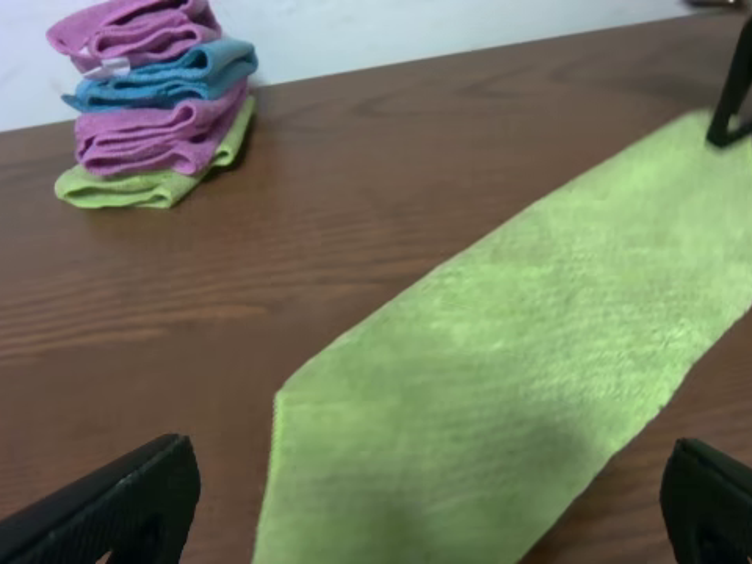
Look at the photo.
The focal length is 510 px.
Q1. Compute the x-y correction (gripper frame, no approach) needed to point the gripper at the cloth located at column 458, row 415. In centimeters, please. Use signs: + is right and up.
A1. 1.6, -8.9

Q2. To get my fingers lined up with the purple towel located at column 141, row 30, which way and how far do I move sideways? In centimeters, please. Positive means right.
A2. -21.9

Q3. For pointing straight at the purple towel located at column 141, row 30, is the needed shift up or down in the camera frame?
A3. up

